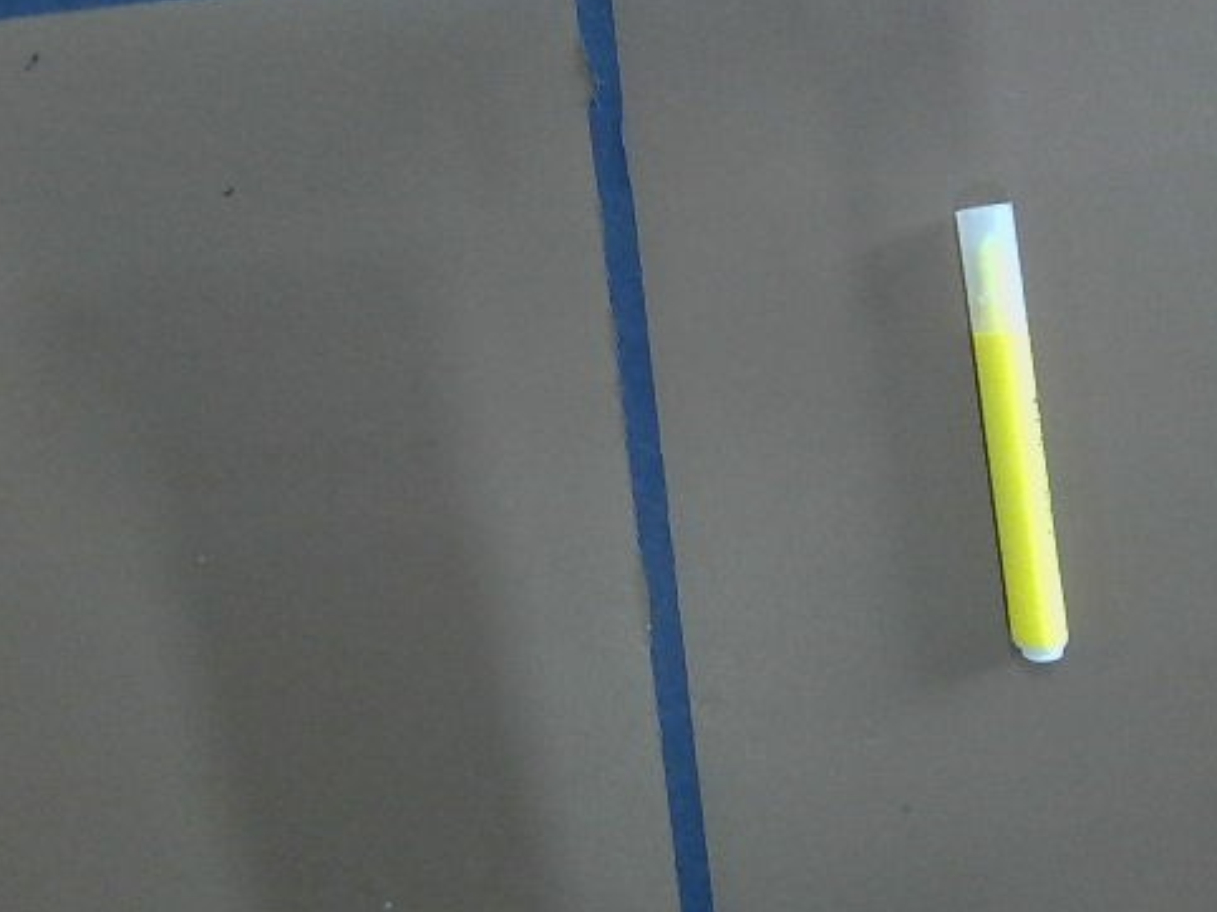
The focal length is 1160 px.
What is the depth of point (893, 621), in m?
0.35
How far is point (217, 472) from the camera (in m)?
0.34
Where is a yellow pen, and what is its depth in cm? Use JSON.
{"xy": [1014, 434], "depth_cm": 33.5}
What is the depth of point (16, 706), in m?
0.35
